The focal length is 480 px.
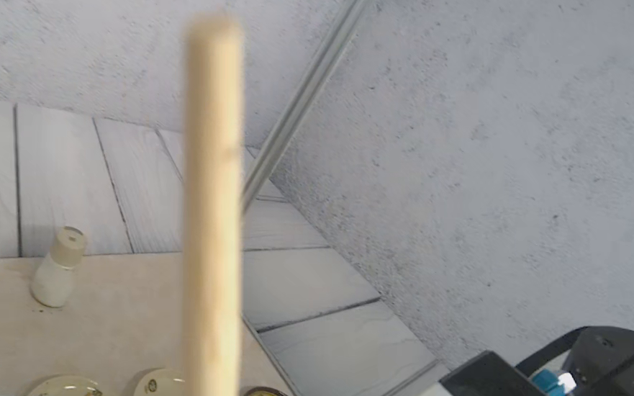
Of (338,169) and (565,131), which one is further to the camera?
(338,169)

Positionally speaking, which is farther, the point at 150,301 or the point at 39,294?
the point at 150,301

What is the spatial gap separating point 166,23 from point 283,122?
0.342 meters

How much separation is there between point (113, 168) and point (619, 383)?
694 mm

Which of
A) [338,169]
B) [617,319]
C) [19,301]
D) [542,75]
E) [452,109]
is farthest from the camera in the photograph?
[338,169]

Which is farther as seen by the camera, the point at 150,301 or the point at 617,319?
the point at 150,301

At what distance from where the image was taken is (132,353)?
691mm

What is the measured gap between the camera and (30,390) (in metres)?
0.535

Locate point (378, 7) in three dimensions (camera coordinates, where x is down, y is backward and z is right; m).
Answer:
(-0.307, -0.906, 0.092)

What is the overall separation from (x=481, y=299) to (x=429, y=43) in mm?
380

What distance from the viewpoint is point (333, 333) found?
0.911 metres

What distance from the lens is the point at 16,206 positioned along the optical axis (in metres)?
0.652

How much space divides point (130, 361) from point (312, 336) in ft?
1.199

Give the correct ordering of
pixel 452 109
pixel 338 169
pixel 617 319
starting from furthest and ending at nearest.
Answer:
pixel 338 169, pixel 452 109, pixel 617 319

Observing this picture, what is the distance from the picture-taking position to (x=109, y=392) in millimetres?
601

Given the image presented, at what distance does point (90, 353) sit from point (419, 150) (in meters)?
0.596

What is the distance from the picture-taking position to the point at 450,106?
2.725 feet

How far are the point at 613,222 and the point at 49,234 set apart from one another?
793 millimetres

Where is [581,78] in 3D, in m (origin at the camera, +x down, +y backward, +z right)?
(-0.143, -0.746, 0.322)

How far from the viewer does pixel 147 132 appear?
756 mm

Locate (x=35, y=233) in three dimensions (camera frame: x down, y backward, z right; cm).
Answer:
(5.6, -70.3, -45.8)

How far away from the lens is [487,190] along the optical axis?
799 millimetres

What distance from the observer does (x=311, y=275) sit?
0.942 meters
